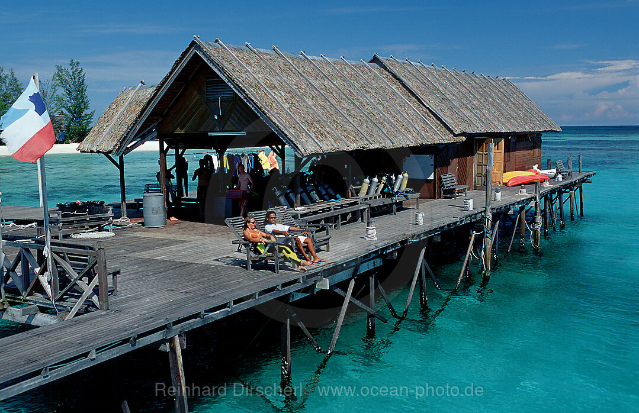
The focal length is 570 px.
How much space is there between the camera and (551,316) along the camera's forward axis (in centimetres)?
1755

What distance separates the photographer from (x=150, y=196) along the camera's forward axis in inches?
690

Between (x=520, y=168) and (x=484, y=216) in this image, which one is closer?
(x=484, y=216)

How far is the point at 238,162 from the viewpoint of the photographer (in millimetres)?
22500

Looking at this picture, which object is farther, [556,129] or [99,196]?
[99,196]

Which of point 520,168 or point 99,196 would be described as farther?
point 99,196

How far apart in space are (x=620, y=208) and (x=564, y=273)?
21.3 meters

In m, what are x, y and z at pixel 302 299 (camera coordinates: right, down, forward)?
(-0.54, 2.89, 17.69)

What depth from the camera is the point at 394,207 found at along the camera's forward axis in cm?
1980

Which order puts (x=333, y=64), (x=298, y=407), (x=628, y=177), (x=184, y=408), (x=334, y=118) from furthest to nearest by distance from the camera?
(x=628, y=177), (x=333, y=64), (x=334, y=118), (x=298, y=407), (x=184, y=408)

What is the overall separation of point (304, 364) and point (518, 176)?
18757 mm

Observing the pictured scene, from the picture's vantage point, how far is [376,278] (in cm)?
1616

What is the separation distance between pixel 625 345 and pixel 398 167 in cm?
1158

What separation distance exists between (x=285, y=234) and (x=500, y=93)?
25.0 metres

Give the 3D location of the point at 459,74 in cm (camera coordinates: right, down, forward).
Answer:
(795, -749, 3222)

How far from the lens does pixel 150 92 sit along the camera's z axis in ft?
70.2

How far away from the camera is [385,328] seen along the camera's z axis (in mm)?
16047

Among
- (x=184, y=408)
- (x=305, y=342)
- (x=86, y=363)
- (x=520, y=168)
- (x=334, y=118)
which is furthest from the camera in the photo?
(x=520, y=168)

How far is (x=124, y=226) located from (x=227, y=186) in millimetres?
4968

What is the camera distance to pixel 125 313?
9.45m

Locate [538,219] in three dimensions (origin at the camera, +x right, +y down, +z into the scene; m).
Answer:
(9.69, 0.56, 25.06)

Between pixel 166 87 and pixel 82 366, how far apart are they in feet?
34.5

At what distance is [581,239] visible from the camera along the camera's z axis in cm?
2914
